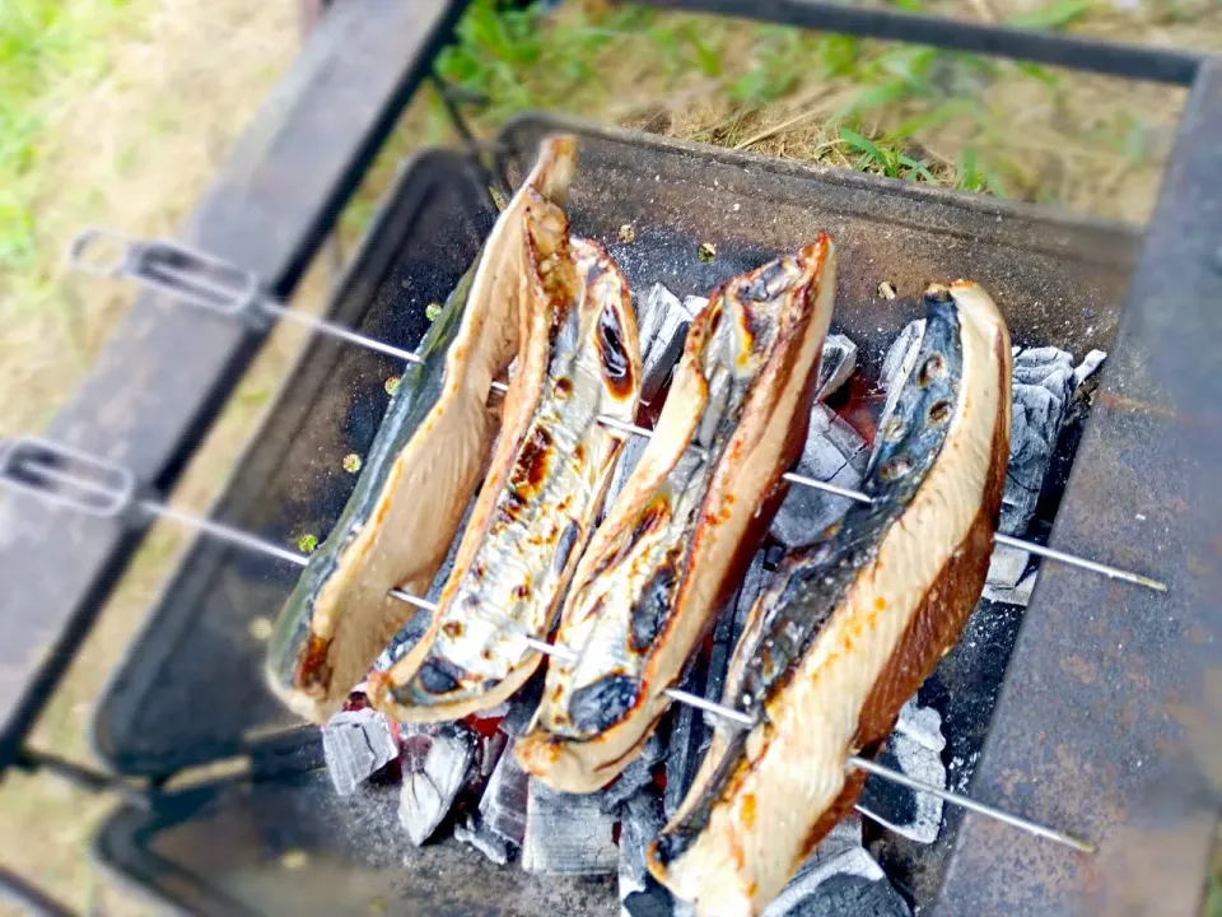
[request] Is the separation between the metal skewer @ (260, 305) and the camera under 1 m? Yes or no?
[reply] yes
[request] Is the separation between pixel (1086, 296) and the camera under 0.95 m? Yes or no?
[reply] yes
[request] Is the separation between pixel (294, 124) and the camera under 1 m? Yes or no?
[reply] yes
[request] Is the separation between pixel (391, 789) and the camera under 1 m? Yes or no?
[reply] yes
